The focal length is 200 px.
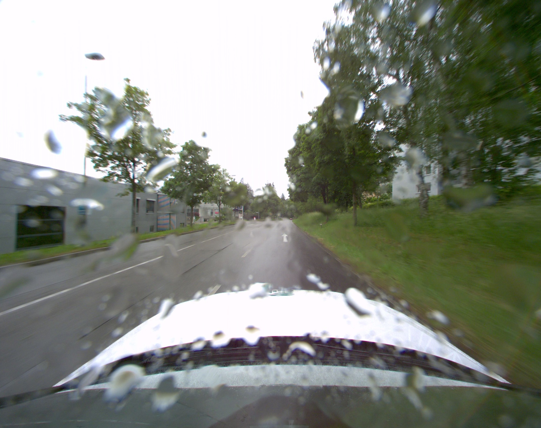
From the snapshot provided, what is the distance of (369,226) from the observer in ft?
42.3

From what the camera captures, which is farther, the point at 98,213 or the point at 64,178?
the point at 98,213

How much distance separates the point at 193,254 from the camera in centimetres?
780

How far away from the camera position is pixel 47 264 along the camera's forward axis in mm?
6548

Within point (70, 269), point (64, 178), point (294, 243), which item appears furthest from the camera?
point (64, 178)

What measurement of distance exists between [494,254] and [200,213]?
229ft

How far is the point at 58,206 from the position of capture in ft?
50.1

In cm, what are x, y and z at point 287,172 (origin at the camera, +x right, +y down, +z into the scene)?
(223, -689, 3532)

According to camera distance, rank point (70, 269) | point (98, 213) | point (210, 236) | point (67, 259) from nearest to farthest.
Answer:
point (70, 269) → point (67, 259) → point (210, 236) → point (98, 213)

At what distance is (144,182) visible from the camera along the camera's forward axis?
14.2 metres

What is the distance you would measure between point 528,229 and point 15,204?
77.3 feet

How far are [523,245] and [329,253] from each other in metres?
4.95

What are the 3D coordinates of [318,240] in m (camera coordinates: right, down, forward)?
(2.58, 1.61, 11.72)

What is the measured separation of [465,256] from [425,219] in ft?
9.79

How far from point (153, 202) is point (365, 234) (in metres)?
29.9

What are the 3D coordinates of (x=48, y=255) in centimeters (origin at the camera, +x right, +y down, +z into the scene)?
(-782, 146, 701)

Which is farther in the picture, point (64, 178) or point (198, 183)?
point (198, 183)

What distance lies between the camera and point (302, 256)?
7330mm

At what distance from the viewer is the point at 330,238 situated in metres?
11.7

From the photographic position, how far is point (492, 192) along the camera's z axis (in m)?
9.10

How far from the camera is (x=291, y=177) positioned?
33.5 m

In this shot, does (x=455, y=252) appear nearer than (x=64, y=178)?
Yes

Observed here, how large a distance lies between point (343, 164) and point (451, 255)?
7.87m
